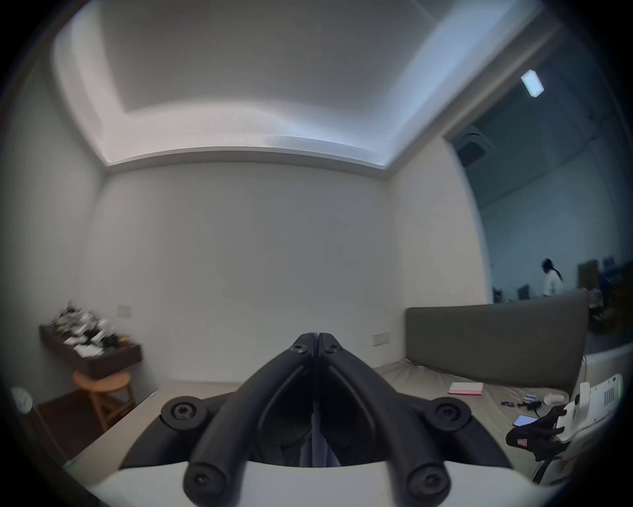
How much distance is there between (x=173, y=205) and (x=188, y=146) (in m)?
0.639

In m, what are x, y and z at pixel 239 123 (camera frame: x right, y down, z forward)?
(-0.766, -1.301, 1.472)

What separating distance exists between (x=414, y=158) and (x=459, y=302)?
1279mm

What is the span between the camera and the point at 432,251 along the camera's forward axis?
131.3cm

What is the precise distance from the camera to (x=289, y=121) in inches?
60.15

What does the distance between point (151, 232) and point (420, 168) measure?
237.3 centimetres

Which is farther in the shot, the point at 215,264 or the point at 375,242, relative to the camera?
the point at 375,242

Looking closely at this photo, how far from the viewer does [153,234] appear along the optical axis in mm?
1160

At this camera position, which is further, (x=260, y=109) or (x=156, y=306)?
(x=260, y=109)

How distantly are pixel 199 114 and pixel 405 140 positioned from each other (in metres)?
1.990

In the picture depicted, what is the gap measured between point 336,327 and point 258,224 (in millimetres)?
1023

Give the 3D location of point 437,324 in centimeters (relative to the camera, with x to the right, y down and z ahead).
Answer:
(89.0, 52.0, 112.7)

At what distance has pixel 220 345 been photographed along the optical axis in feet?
3.705

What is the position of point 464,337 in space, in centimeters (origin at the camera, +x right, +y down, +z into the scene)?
(95.4, 54.2, 88.8)

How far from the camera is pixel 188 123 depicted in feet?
4.361

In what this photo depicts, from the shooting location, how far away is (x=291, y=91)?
1.232 metres

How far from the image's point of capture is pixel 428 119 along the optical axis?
1027mm

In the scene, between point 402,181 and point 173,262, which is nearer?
point 173,262

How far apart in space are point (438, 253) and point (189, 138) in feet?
8.223

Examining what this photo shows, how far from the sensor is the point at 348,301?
1.477m

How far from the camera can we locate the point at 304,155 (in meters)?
1.546
